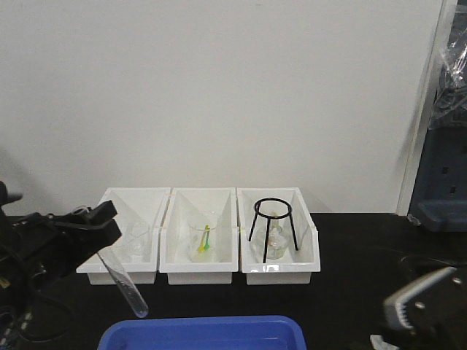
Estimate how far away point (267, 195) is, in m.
0.88
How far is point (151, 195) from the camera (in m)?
0.88
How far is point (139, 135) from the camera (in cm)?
88.6
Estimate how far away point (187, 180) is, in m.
0.94
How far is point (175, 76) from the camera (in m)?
0.83
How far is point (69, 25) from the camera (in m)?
0.79
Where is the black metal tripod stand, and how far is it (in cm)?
(257, 205), 88.5 cm
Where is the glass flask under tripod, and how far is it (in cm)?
(271, 242), 81.4 cm
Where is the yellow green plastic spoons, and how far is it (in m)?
(204, 245), 0.822 m
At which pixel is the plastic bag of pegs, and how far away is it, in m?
(448, 111), 0.781 m
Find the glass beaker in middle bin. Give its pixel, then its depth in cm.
(198, 225), 90.5 cm
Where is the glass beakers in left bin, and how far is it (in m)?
(138, 228), 0.903 m
